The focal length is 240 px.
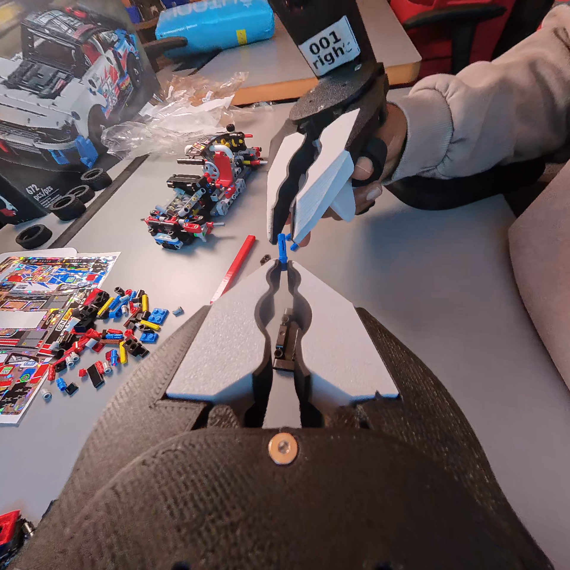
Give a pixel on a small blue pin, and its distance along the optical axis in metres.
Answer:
(282, 251), 0.155 metres

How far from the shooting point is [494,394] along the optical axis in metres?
0.166

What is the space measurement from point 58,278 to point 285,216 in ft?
1.056

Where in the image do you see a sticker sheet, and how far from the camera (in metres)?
[40, 293], 0.294 metres

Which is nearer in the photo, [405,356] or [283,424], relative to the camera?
[405,356]

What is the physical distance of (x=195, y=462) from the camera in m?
0.048

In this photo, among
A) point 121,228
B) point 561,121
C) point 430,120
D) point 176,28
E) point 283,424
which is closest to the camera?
point 283,424

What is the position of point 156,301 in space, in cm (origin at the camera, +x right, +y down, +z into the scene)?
(-14.3, 1.9, 26.5)

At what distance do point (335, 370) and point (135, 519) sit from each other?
53mm

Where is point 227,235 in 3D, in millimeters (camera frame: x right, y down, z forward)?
(-75, -64, 313)

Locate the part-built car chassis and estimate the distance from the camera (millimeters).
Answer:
[203, 191], 317 millimeters

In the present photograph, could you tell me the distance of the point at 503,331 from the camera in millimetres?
190

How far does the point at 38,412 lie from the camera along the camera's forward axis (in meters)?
0.211

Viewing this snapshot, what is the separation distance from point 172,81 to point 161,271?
0.511m

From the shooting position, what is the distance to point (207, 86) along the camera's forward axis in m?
0.531

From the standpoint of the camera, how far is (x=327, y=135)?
169 mm

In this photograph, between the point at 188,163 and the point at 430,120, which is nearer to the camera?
the point at 430,120

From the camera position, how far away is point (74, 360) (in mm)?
233

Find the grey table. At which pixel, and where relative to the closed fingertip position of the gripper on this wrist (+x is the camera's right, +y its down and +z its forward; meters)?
(401,308), offset (0.104, 0.036, 0.062)

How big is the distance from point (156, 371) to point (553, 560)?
21.4cm

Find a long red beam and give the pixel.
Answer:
(237,268)

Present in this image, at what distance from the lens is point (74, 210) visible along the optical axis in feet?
1.291
